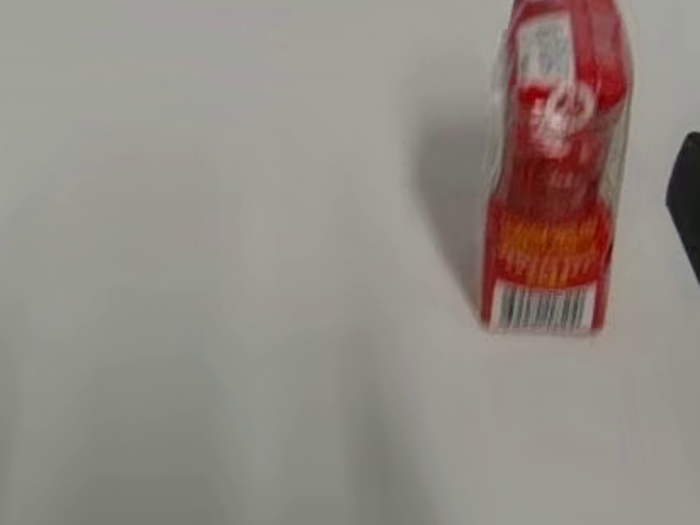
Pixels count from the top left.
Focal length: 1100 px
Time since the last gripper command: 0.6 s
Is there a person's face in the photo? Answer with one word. No
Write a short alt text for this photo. Red package on a pale surface
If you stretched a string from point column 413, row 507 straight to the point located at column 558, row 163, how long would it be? ~9.3 centimetres.
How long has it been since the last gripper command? 0.6 s
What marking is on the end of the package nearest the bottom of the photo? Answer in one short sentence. It has a barcode of black lines on white.
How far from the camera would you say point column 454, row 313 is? ~33.1 centimetres.
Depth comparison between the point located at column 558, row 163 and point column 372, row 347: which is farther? Point column 372, row 347.
